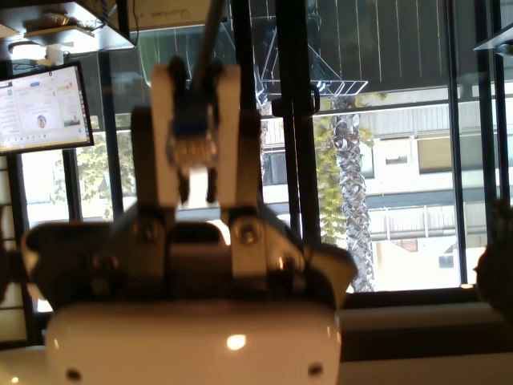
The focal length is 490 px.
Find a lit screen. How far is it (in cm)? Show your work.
Location: (44, 108)
Opposite edges: (38, 71), (47, 149)
Span in pixels = sqrt((47 - 38)^2 + (149 - 71)^2) = 79 px
Physical span: about 30.1 cm
Distance from the camera = focal length * physical span / span in pixels = 490 * 30.1 / 79 = 186.7 cm
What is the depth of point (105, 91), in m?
2.595
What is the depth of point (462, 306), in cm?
241.9
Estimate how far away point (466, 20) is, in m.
2.431
